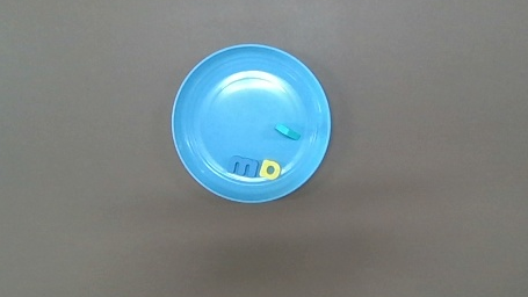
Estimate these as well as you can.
| width of the blue plate at (x=250, y=114) | 19.6 cm |
| the blue plate at (x=250, y=114) range from camera | 57.3 cm |
